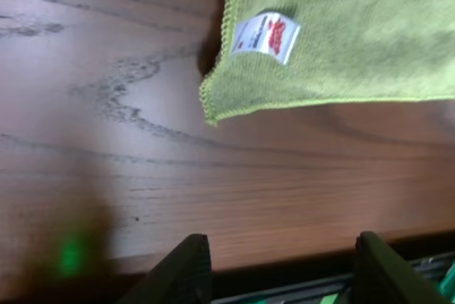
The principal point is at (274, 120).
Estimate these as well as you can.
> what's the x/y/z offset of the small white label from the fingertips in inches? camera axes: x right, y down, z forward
-0.1, -2.9, 2.9
